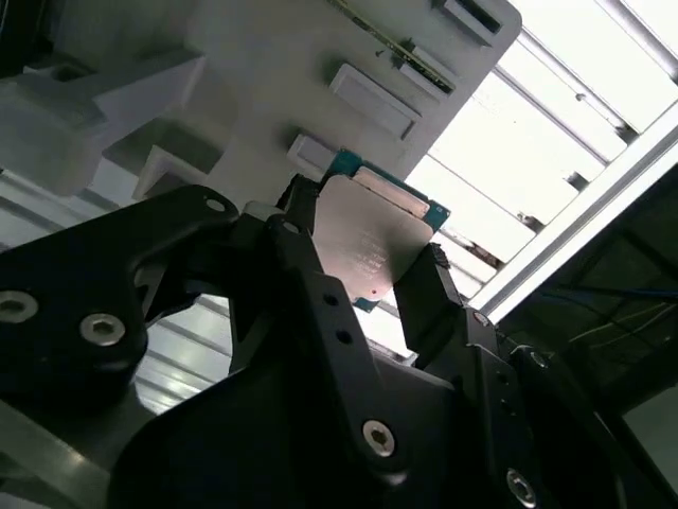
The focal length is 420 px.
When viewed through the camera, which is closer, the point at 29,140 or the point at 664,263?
the point at 29,140

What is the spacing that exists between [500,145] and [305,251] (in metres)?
0.208

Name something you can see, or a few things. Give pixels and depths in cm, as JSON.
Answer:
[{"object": "cpu", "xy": [370, 239], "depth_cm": 15.1}]

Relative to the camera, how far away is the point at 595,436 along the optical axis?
0.091 meters

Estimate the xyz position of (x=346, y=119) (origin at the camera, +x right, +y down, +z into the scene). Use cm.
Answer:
(0.6, -7.9, 25.2)

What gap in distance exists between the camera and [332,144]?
260mm

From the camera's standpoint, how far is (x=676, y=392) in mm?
1033

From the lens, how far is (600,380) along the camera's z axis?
1.437 metres

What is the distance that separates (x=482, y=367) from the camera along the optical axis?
9.5 cm

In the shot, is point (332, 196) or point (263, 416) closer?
point (263, 416)

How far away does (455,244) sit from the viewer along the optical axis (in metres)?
0.304

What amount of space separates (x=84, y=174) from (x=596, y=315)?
4.772 feet

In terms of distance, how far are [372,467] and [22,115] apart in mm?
133

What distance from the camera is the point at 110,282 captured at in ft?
0.234

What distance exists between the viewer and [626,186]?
277 millimetres

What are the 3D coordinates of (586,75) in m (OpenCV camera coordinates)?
(0.147, -0.104, 0.245)

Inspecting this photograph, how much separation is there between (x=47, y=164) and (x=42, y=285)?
0.268 feet
